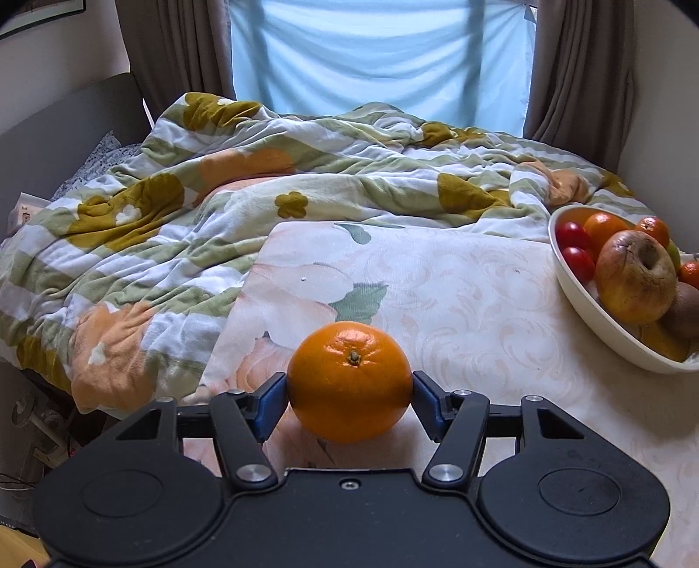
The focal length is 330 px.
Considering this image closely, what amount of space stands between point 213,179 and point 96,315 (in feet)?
1.318

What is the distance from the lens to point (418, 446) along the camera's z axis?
0.148 meters

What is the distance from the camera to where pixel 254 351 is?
0.188 meters

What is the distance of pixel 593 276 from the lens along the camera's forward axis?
19.4 centimetres

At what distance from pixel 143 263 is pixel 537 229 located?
72.3 centimetres

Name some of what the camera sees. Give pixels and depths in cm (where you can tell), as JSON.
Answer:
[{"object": "apple", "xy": [636, 278]}, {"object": "cream oval bowl", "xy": [581, 302], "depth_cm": 17.5}, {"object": "rumpled flowered blanket", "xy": [219, 210], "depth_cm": 59.6}]

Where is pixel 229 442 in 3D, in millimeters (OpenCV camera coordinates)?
(-30, 34, 71)

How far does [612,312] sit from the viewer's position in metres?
0.176

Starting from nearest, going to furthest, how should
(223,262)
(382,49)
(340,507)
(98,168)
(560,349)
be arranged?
1. (340,507)
2. (560,349)
3. (223,262)
4. (98,168)
5. (382,49)

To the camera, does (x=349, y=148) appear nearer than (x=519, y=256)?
No

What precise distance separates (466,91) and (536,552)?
149.5cm

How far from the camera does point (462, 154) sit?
0.824m

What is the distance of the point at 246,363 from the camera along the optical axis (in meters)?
0.183

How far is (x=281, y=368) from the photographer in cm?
18.1

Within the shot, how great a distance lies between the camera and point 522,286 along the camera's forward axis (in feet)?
0.727

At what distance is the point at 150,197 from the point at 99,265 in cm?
21.6

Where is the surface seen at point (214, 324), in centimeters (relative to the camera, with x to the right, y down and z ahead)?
(-18.7, 2.7, 42.5)

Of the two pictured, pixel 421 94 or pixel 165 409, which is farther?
pixel 421 94
